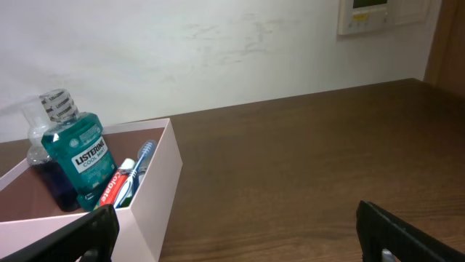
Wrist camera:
Question: How far does the arm still need to advance before the fingertips are even with the teal mouthwash bottle located at column 73, row 142? Tell me briefly.
Answer: 19.3 cm forward.

Question: can u tell if the teal mouthwash bottle located at column 73, row 142 is left or right of gripper
Tell me briefly.
Answer: Should be left.

